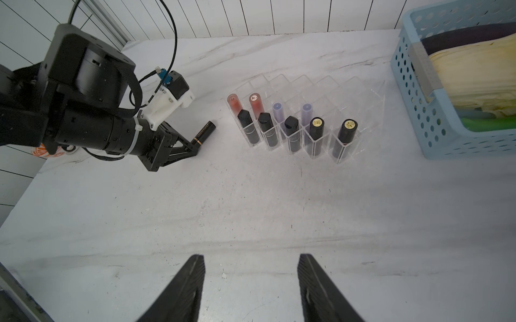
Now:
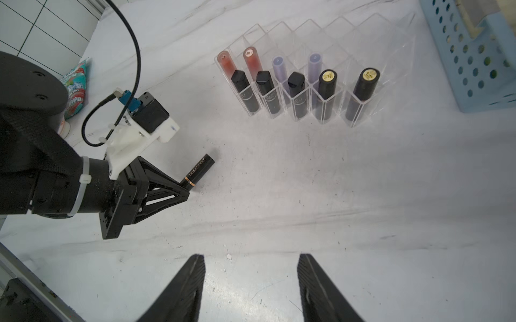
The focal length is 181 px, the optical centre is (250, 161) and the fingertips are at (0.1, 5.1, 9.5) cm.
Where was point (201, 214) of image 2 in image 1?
[200, 233]
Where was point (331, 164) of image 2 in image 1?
[320, 194]
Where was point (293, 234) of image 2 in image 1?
[284, 257]
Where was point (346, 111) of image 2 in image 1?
[333, 150]
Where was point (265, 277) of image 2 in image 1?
[257, 297]
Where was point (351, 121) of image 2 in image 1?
[336, 159]
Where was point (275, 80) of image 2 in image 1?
[274, 121]
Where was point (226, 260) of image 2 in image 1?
[221, 279]
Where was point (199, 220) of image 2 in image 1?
[198, 239]
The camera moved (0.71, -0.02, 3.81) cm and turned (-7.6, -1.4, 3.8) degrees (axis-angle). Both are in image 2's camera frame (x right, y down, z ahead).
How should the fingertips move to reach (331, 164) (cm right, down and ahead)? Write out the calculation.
Match in image 1: (320, 194)
Lens distortion: small
Corrected for the turn = (320, 194) rotated by (7.6, 1.4, -3.8) degrees = (325, 165)
Disparity in x = 325 − 331 = -6 px, too small to triangulate
Depth by eye ≈ 25.7 cm
Right of the camera = (x − centre x) × depth / focal length = (331 − 250) × 25.7 / 181 = 11.5 cm
Down from the camera = (y − centre y) × depth / focal length = (164 − 161) × 25.7 / 181 = 0.4 cm
From the fingertips = (right, down, depth) − fingertips = (11.5, 0.4, 25.7) − (0.1, 5.1, 9.5) = (11.4, -4.7, 16.2) cm
Between the fingers? no
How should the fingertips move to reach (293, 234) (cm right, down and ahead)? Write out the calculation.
Match in image 1: (284, 257)
Lens distortion: small
Corrected for the turn = (284, 257) rotated by (7.6, 1.4, -3.8) degrees = (292, 226)
Disparity in y = 226 − 234 = -8 px, too small to triangulate
Depth by eye ≈ 25.0 cm
Right of the camera ≈ 5.9 cm
Down from the camera ≈ 9.6 cm
From the fingertips = (right, down, depth) − fingertips = (5.9, 9.6, 25.0) − (0.1, 5.1, 9.5) = (5.8, 4.5, 15.5) cm
Between the fingers? no
